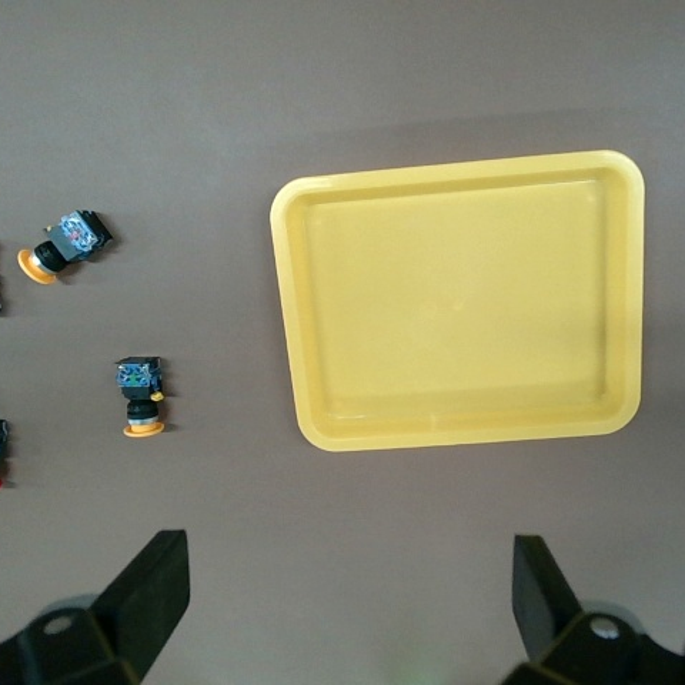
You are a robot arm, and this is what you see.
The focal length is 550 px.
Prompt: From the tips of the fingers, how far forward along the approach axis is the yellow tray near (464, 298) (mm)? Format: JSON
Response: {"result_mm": 382}

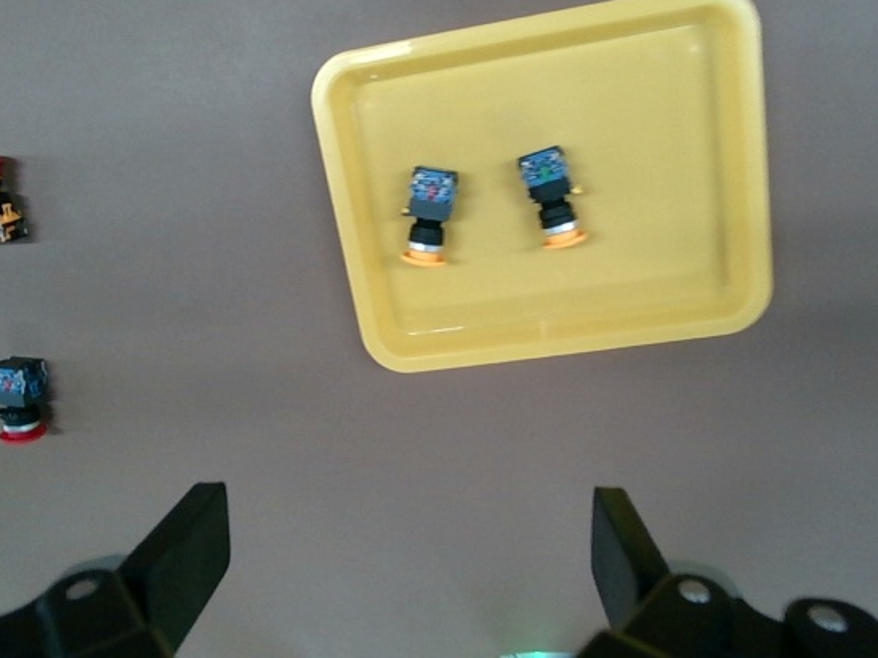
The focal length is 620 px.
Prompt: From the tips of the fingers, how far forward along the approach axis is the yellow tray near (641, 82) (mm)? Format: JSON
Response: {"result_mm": 336}

